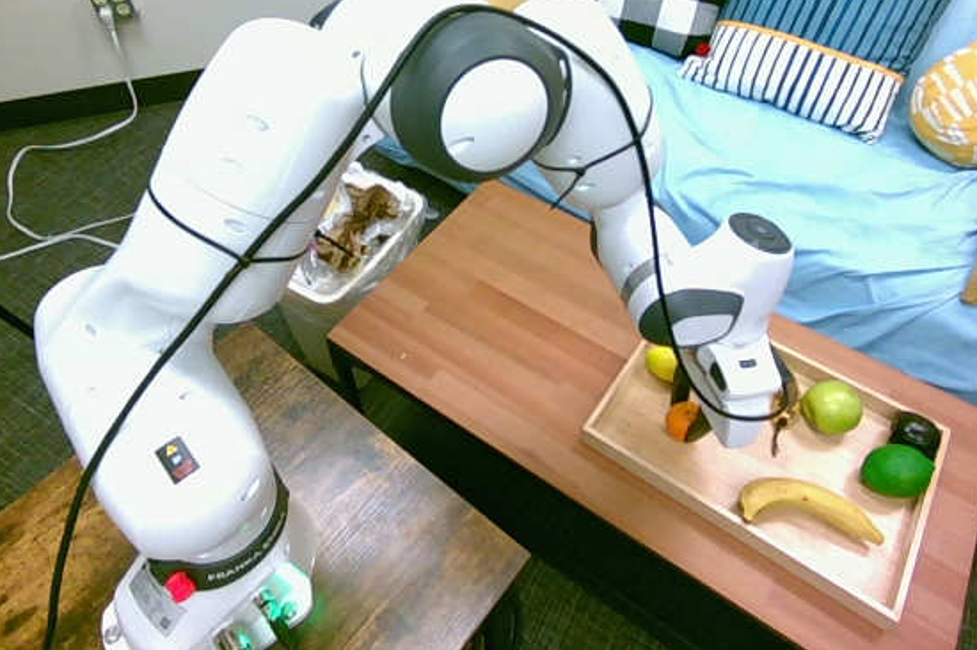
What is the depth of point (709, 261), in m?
0.74
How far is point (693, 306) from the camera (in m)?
0.72
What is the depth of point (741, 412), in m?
0.81
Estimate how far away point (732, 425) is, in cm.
81.8
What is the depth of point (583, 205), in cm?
57.9
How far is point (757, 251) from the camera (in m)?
0.73
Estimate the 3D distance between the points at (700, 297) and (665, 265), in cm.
5.1
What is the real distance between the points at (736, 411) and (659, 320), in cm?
16.8
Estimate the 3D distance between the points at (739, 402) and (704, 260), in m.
0.18
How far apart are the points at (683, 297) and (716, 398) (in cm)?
20.5
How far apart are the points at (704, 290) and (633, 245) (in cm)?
9.4
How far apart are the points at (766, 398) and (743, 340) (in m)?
0.07
